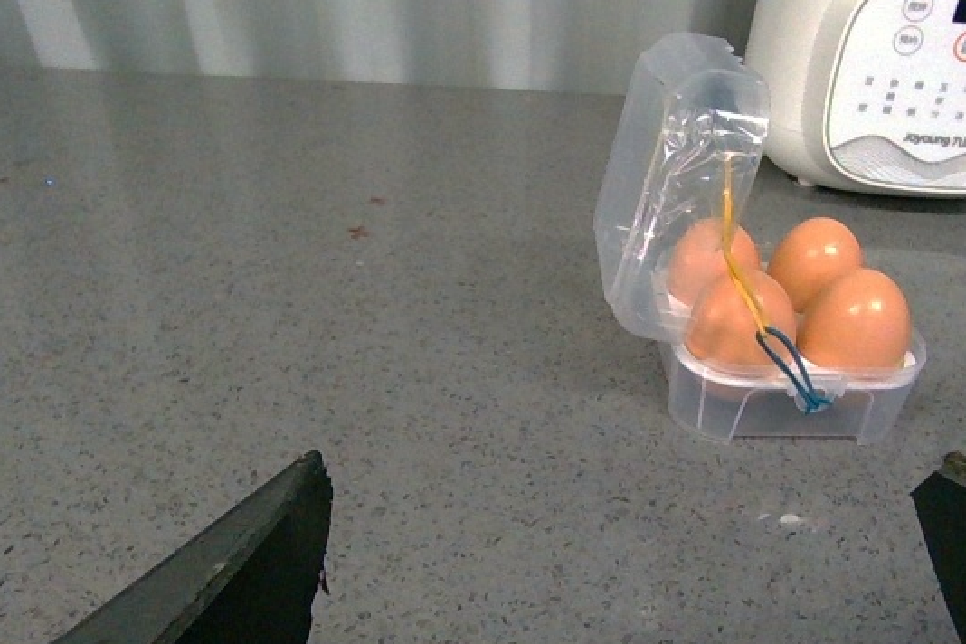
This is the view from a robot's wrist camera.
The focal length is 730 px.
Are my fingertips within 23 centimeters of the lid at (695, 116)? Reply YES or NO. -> YES.
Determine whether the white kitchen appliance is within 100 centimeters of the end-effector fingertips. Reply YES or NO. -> YES.
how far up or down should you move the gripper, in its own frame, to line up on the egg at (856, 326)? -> In the gripper's own frame, the vertical correction needed to align with the egg at (856, 326) is 6.3 centimeters down.
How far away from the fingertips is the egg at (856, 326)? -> From the fingertips, the distance to the egg at (856, 326) comes to 19.3 centimeters.
